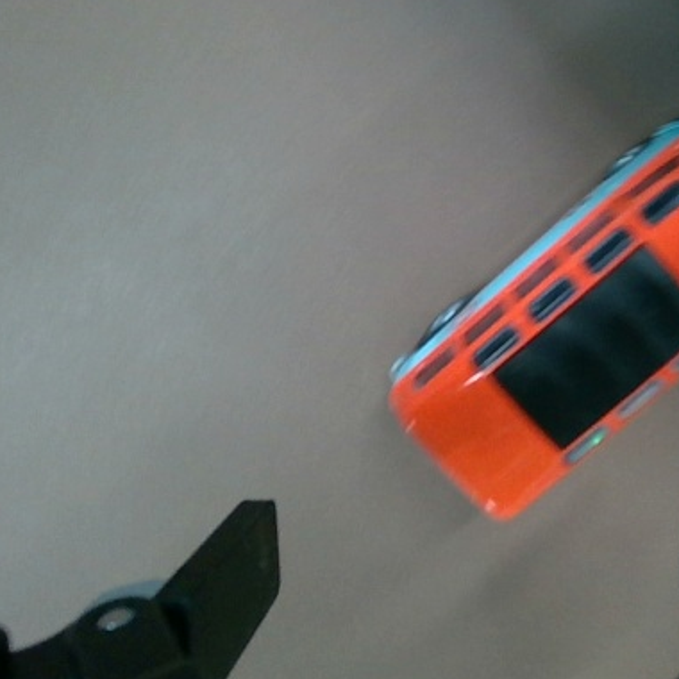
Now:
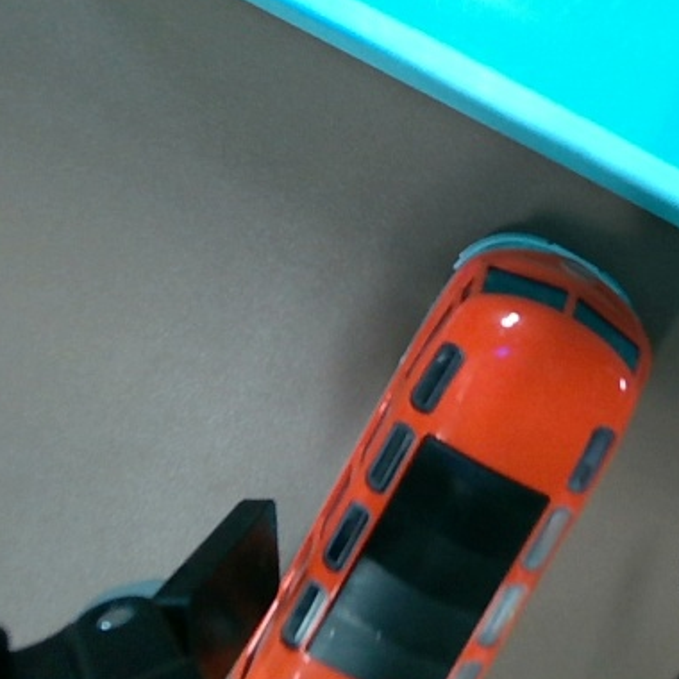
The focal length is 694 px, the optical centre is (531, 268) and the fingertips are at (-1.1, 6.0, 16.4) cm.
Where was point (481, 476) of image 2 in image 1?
[673, 285]
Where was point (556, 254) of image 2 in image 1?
out of view
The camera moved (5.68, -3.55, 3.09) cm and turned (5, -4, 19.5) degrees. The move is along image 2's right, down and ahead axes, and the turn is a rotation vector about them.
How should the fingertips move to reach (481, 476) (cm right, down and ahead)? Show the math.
Match in image 1: (673, 285)
Lens distortion: small
With the camera's turn undone = (673, 285) rotated by (-5, 4, -19.5) degrees = (732, 288)
Shift in x = 732 - 481 = 251 px
Pixels from centre = 732 - 531 = 201 px
Depth = (focal length × move right - pixels from centre × move ahead) / shift = (694 × 5.68 - 201 × 3.09) / 251 = (3941.92 - 621.09) / 251 = 3320.83 / 251 = 13.2 cm
Right of the camera = (x - centre x) × depth / focal length = (481 - 531) × 13.2 / 694 = -1.0 cm
Down from the camera = (y - centre y) × depth / focal length = (476 - 268) × 13.2 / 694 = 4.0 cm
From the fingertips = (right, down, depth) - fingertips = (-1.0, 4.0, 13.2) - (-1.1, 6.0, 16.4) = (0.1, -2.0, -3.2) cm
Is that point where the fingertips would close? no
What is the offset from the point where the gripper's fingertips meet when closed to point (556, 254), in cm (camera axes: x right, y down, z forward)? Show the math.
Match in image 1: out of view, so can't triangulate
Estimated depth ≈ 16.1 cm
Right of the camera = (x - centre x) × depth / focal length = (556 - 531) × 16.1 / 694 = 0.6 cm
Down from the camera = (y - centre y) × depth / focal length = (254 - 268) × 16.1 / 694 = -0.3 cm
From the fingertips = (right, down, depth) - fingertips = (0.6, -0.3, 16.1) - (-1.1, 6.0, 16.4) = (1.7, -6.3, -0.3) cm
Is that point where the fingertips would close? no
